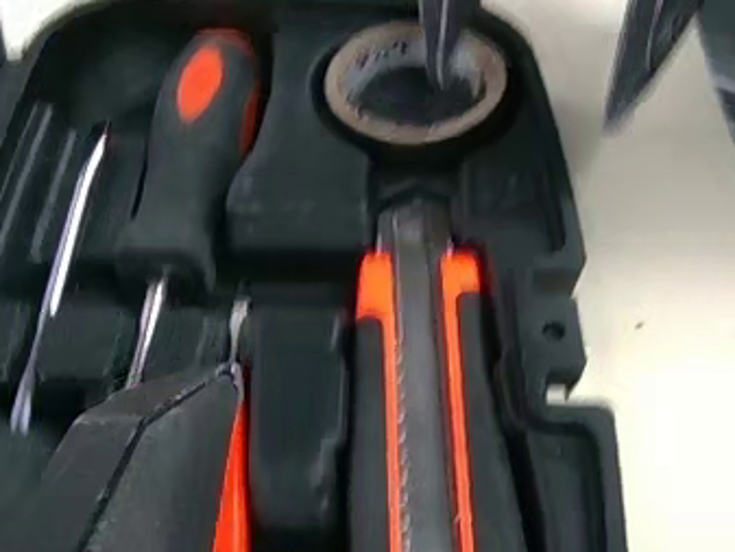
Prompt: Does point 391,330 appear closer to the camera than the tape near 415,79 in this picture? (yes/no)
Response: yes

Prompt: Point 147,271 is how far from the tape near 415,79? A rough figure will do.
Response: Roughly 4 inches in a straight line.

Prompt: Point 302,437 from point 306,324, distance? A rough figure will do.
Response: Best guess: 1 inch.

